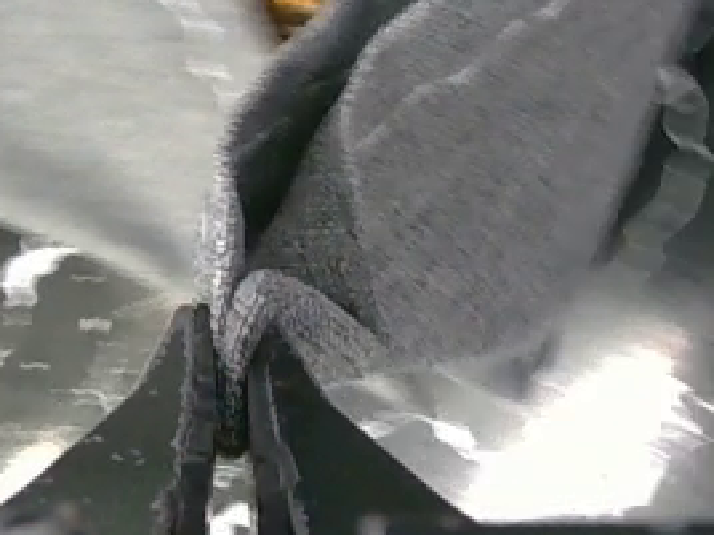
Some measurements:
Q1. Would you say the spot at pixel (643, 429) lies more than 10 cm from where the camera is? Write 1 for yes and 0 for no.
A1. 1

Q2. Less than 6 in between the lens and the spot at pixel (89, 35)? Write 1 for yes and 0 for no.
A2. 0

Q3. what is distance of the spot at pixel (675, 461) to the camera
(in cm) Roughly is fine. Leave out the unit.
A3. 28

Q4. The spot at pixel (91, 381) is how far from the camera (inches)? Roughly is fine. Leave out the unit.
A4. 13

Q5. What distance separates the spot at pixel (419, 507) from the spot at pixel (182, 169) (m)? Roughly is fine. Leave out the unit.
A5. 0.24

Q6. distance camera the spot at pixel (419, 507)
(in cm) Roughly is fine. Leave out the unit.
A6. 8

